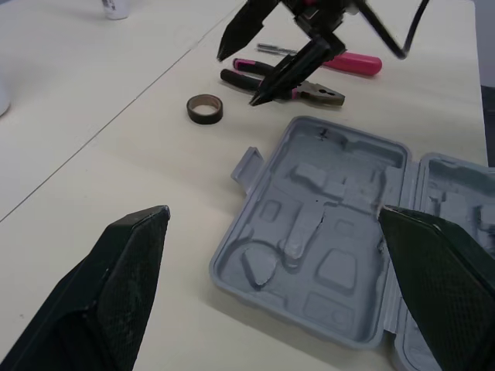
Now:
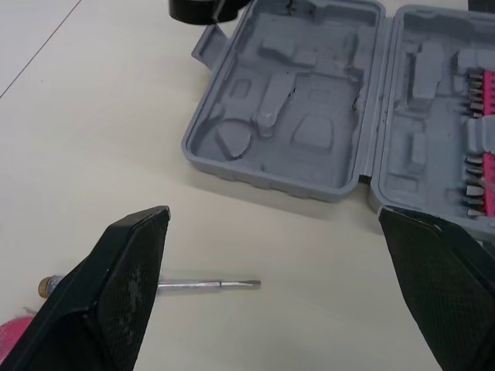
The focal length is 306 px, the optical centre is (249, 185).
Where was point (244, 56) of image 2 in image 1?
[277, 176]
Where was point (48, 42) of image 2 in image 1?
[100, 133]
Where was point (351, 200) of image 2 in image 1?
[374, 352]
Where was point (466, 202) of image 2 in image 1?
out of view
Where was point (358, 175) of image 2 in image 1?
[382, 330]
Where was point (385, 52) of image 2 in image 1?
[411, 197]
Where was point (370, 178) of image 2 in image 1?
[394, 335]
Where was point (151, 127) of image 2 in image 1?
[180, 235]
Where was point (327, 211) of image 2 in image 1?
[346, 360]
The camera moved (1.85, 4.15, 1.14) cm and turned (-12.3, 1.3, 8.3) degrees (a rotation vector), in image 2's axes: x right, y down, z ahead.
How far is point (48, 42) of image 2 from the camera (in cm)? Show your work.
Match in image 1: (100, 133)
Lens distortion: small
Without the rotation = (100, 133) rotated by (12.3, -1.3, -8.3) degrees = (72, 86)
Parallax in y = 86 - 42 = 44 px
Pixels from centre = 86 - 185 = -99 px
Depth = (focal length * move down - pixels from centre * move ahead) / parallax = (306 * 4.15 - (-99) * 1.14) / 44 = (1269.9 - (-112.86)) / 44 = 1382.76 / 44 = 31.4 cm
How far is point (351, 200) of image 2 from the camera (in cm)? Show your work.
Match in image 1: (374, 352)
Lens distortion: small
Without the rotation = (374, 352) rotated by (12.3, -1.3, -8.3) degrees = (373, 257)
Parallax in y = 257 - 200 = 57 px
Pixels from centre = 257 - 185 = 72 px
Depth = (focal length * move down - pixels from centre * move ahead) / parallax = (306 * 4.15 - 72 * 1.14) / 57 = (1269.9 - 82.08) / 57 = 1187.82 / 57 = 20.8 cm
